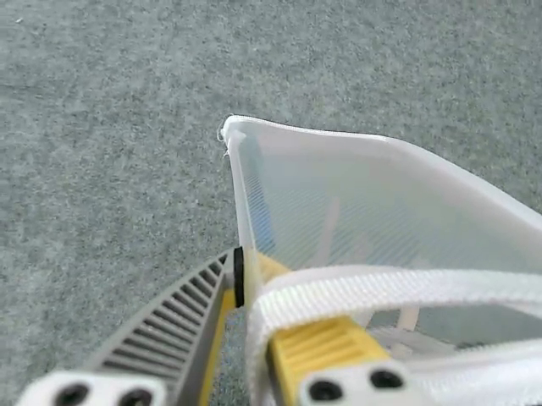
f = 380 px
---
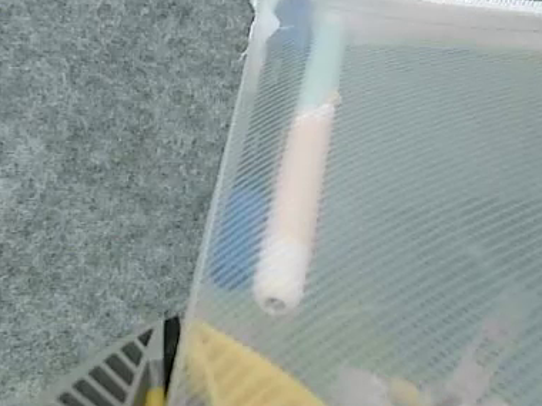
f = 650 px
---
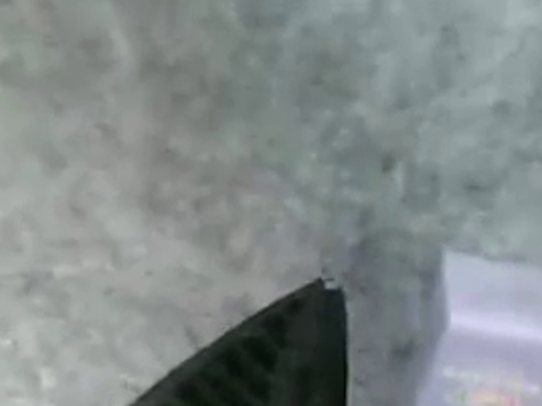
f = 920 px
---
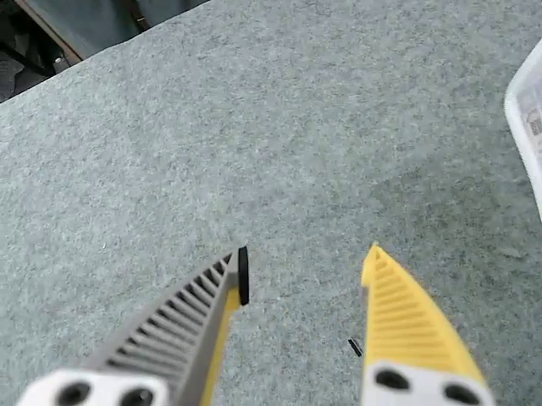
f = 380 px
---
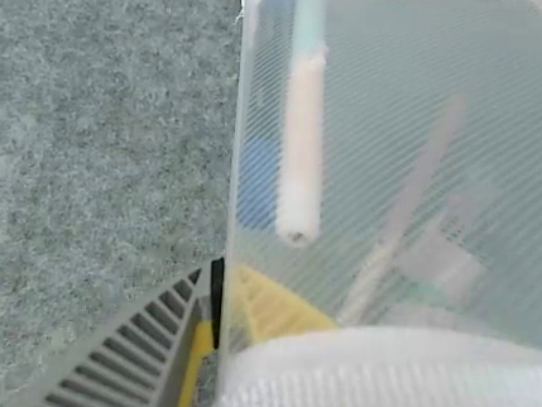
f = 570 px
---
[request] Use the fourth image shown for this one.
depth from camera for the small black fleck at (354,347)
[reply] 26.4 centimetres
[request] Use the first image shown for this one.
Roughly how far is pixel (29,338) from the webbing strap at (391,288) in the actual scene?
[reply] 20.8 centimetres
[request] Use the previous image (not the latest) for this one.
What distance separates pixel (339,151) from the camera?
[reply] 32.3 centimetres
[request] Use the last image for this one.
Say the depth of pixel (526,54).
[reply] 20.4 centimetres
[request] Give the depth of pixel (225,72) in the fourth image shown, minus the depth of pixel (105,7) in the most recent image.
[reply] 15.7 centimetres
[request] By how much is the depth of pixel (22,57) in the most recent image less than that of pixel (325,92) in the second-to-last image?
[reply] 12.1 centimetres
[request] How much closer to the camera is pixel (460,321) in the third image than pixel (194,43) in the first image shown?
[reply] 17.7 centimetres
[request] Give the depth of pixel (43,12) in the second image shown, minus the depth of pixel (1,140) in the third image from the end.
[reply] 10.6 centimetres
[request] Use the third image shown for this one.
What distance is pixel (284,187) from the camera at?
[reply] 11.6 centimetres
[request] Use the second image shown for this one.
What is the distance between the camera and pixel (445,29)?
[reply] 20.3 centimetres
